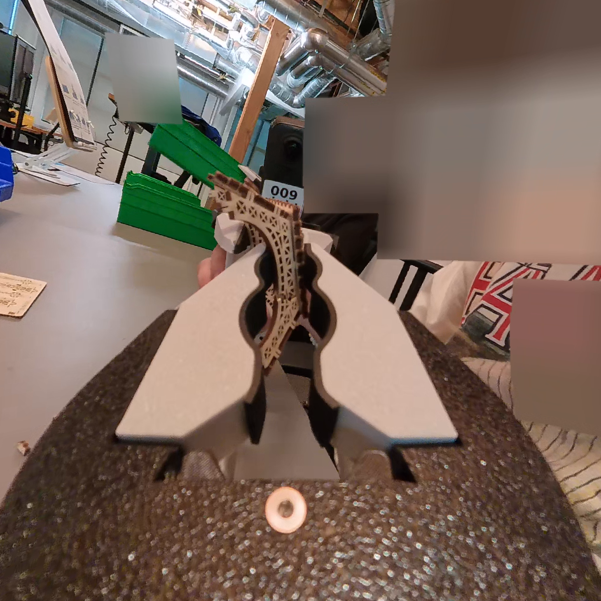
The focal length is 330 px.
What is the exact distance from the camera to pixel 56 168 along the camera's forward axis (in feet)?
4.146

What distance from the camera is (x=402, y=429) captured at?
6.8cm

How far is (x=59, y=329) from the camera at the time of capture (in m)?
0.297

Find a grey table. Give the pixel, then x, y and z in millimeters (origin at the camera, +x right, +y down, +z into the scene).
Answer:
(64,357), at (-192, 46, 265)

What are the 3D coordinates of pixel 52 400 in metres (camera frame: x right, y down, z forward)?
(-0.169, 0.066, 0.222)

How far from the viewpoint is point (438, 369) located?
8.1 centimetres

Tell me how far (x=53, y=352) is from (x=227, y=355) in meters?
0.260

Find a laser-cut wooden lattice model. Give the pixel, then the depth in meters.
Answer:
[280,255], 0.125 meters

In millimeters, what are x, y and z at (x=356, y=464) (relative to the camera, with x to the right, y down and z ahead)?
(11, 32, 68)

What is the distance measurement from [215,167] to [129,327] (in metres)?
1.178

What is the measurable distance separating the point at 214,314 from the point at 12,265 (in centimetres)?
42.1

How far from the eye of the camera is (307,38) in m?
3.019

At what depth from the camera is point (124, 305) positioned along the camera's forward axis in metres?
0.393

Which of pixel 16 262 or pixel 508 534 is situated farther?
pixel 16 262

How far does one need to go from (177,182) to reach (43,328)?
3.130 meters

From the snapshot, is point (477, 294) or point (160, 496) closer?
point (160, 496)

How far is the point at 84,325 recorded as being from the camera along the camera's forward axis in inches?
12.57

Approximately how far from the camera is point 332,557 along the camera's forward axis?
0.156ft

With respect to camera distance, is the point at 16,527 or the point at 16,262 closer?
the point at 16,527
